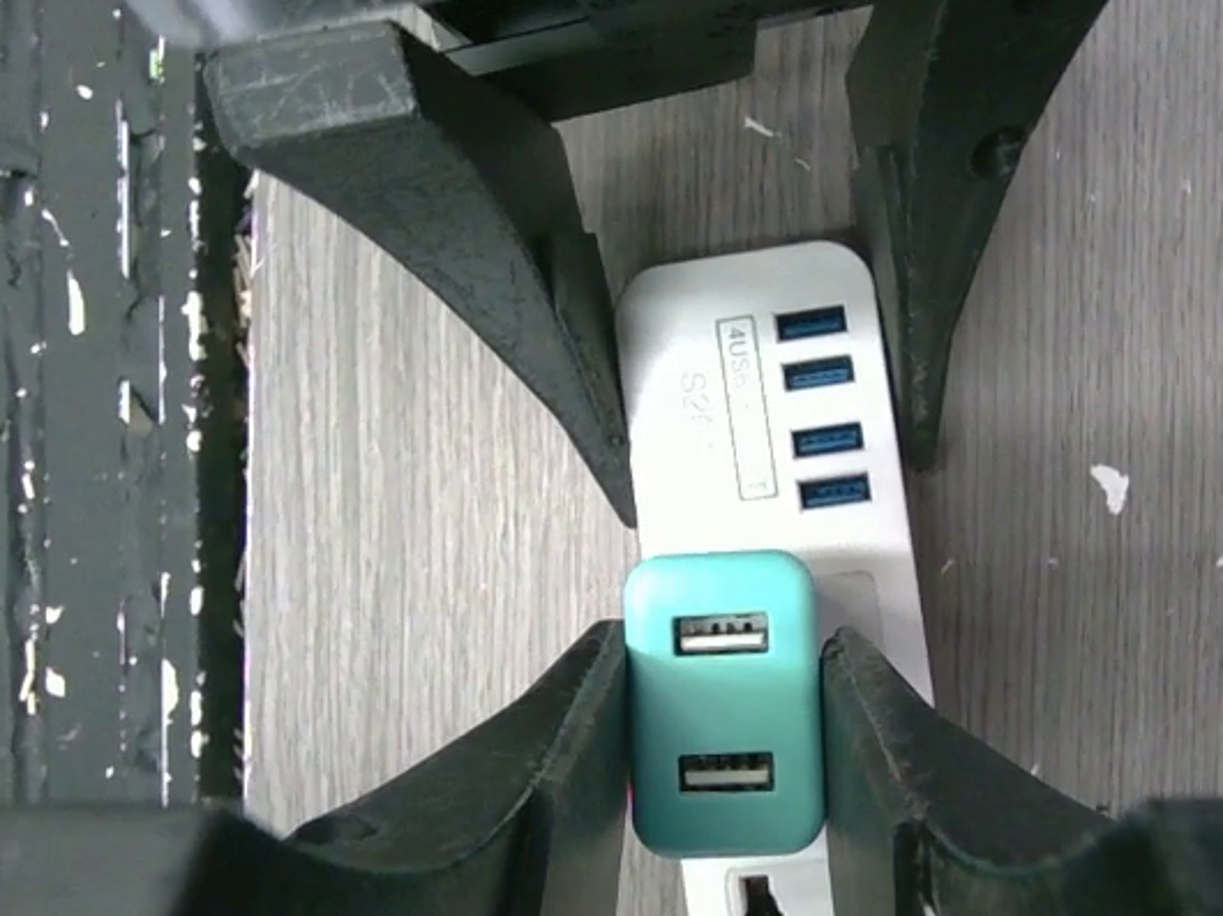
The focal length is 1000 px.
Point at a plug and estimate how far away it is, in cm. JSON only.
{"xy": [723, 695], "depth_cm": 13.0}
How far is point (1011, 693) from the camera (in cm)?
21.0
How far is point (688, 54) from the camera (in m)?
0.154
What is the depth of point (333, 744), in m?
0.227
